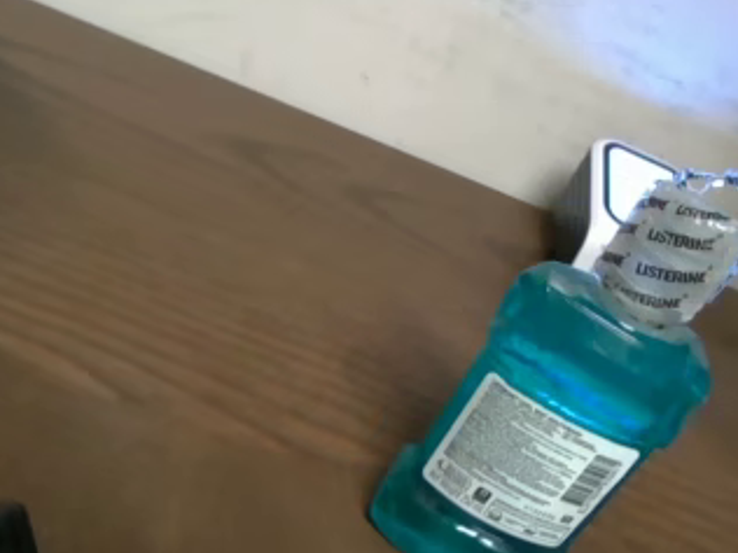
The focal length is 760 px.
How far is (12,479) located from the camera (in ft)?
0.864

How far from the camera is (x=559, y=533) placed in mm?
272

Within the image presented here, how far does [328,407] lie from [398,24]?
1.101 feet

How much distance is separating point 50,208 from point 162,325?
0.093 m

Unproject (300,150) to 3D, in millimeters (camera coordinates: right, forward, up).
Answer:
(-49, 549, 91)

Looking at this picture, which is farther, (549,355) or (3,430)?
(3,430)

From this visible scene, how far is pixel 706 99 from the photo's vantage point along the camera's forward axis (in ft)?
1.935

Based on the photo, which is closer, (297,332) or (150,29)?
(297,332)

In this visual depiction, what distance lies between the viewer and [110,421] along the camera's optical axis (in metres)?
0.299

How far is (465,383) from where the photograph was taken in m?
0.269

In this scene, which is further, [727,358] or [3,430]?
[727,358]

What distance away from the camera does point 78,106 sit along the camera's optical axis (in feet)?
1.561

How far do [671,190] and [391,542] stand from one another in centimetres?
17.6

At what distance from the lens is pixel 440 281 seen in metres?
0.483

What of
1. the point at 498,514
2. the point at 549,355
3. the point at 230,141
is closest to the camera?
the point at 549,355

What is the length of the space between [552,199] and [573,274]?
16.15 inches

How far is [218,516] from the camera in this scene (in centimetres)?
28.4

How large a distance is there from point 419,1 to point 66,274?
0.340m

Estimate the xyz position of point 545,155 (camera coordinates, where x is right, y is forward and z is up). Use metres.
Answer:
(0.146, 0.622, 0.100)

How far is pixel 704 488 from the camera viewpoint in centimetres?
41.7

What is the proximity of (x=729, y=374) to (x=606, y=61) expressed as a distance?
253 mm

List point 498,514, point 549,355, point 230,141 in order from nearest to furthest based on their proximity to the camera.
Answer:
point 549,355, point 498,514, point 230,141

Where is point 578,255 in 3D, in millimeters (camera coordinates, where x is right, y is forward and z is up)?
(141, 507, 14)
